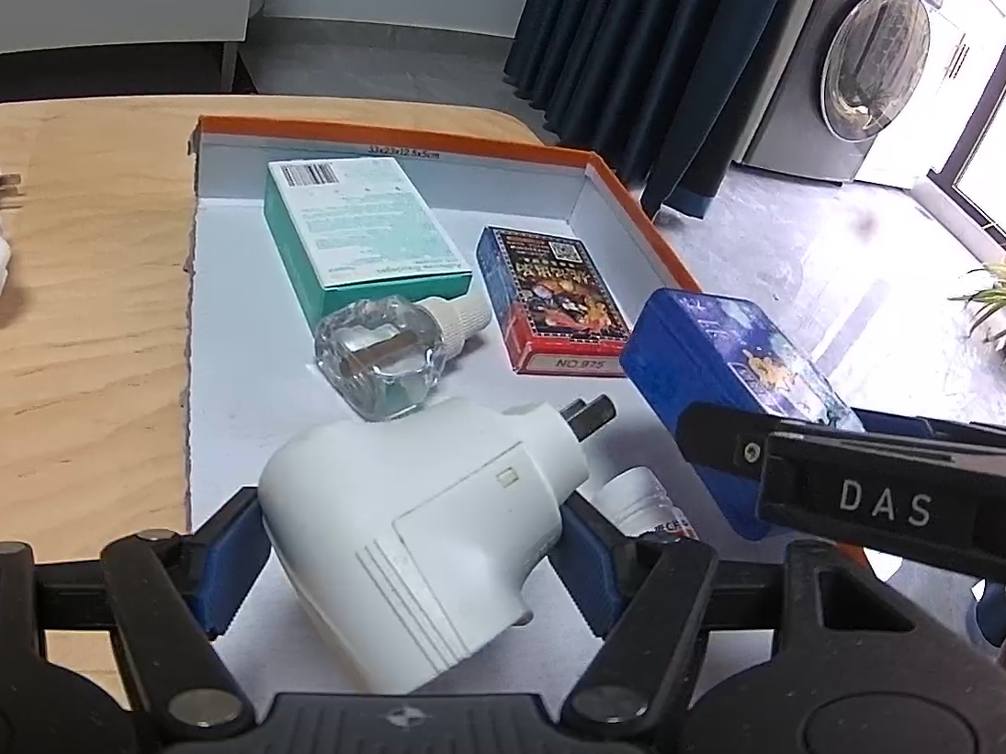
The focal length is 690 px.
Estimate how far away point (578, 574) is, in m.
0.120
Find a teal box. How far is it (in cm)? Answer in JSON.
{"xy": [363, 232], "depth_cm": 29.6}
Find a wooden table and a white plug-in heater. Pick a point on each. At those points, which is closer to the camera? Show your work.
Wooden table: at (45, 381), depth ~ 24.2 cm
White plug-in heater: at (433, 545), depth ~ 11.6 cm
Depths: 11.6 < 24.2
Answer: white plug-in heater
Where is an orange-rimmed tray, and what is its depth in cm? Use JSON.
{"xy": [634, 215], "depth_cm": 34.6}
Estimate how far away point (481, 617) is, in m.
0.113
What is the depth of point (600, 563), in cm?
11.0
